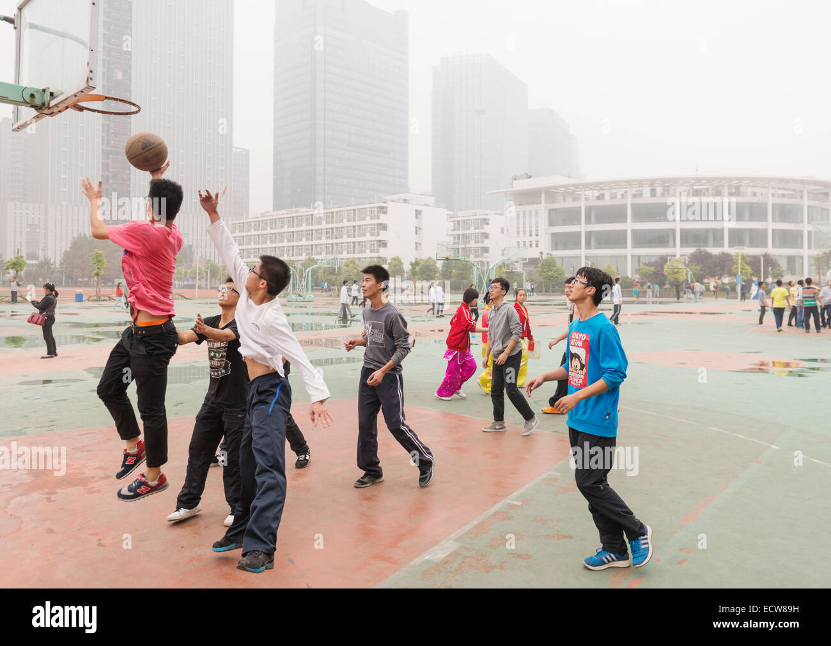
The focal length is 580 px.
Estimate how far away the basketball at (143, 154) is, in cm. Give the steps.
Opposite edges: (124, 151), (168, 151)
Real span ≈ 32.0 cm
Span in the image = 168 - 124 = 44 px
Distance = focal length * real span / span in the image = 580 * 32.0 / 44 = 421.8 cm
